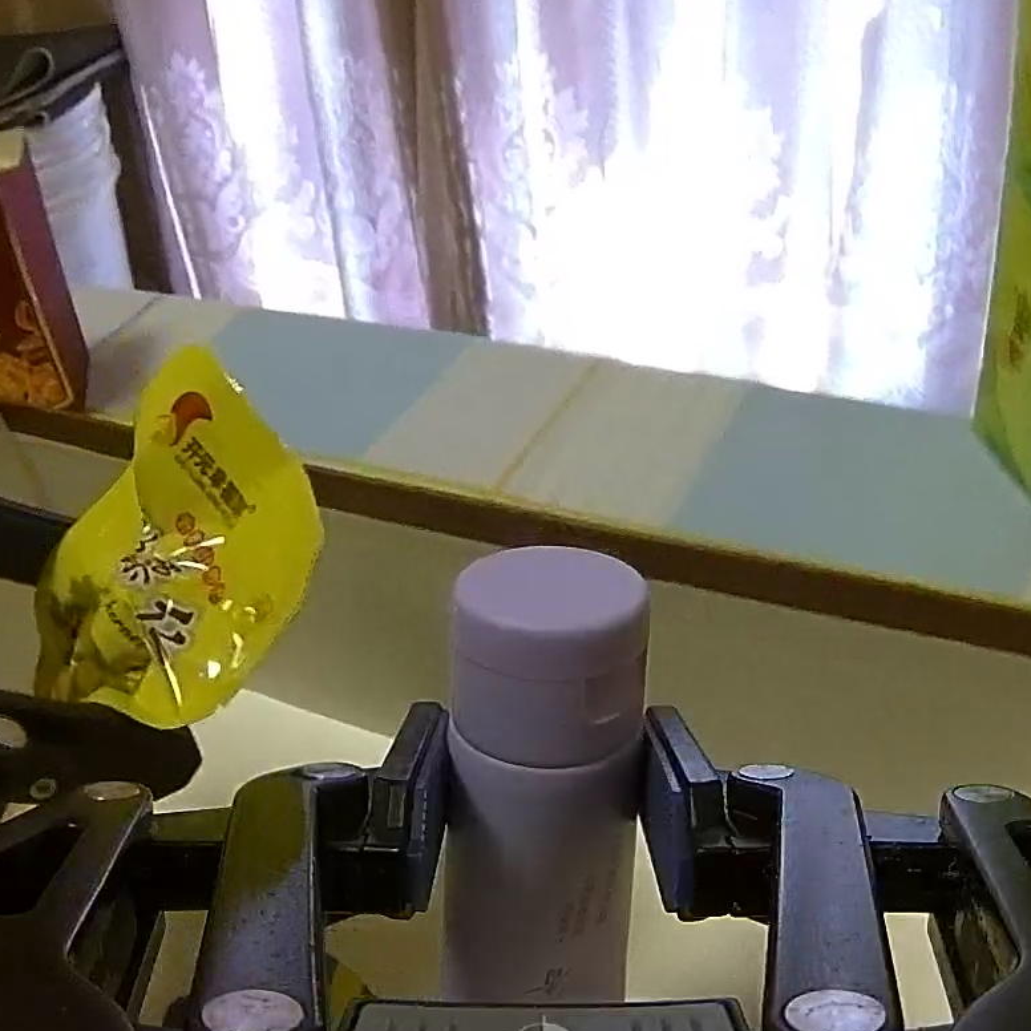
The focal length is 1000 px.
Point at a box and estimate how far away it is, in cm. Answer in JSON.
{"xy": [880, 683], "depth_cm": 21.6}
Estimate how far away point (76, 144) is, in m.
1.313
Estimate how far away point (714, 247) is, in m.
1.346
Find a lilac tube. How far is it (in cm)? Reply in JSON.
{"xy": [548, 629], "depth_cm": 11.0}
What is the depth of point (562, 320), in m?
1.451
